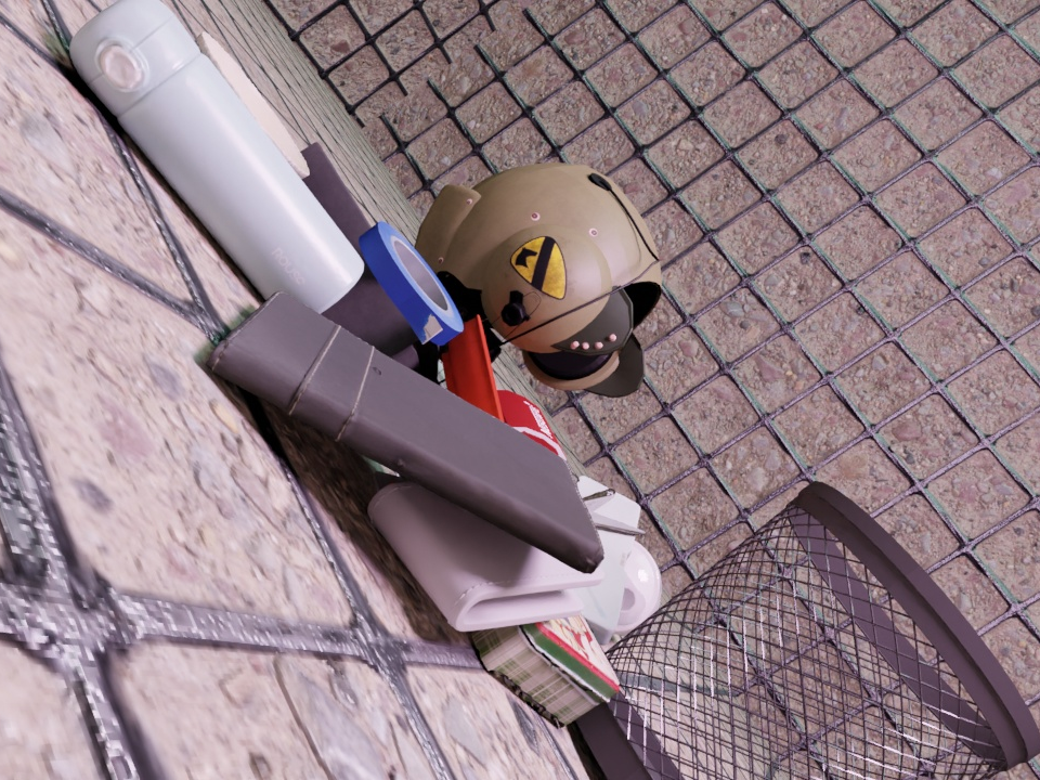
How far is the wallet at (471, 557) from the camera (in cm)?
55.5
